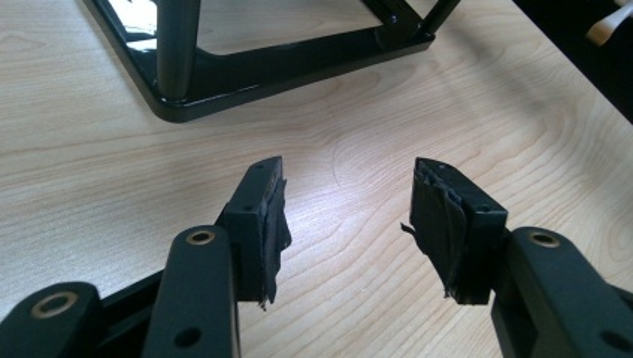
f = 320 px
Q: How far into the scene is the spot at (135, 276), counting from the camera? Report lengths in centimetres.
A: 12.9 cm
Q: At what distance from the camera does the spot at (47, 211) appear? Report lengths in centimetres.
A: 12.8 cm
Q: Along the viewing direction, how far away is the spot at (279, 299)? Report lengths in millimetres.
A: 147 mm
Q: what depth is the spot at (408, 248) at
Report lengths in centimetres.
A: 18.9 cm
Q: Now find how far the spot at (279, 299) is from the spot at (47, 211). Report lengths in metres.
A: 0.102 m
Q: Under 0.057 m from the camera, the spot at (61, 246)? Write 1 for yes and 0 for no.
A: 0
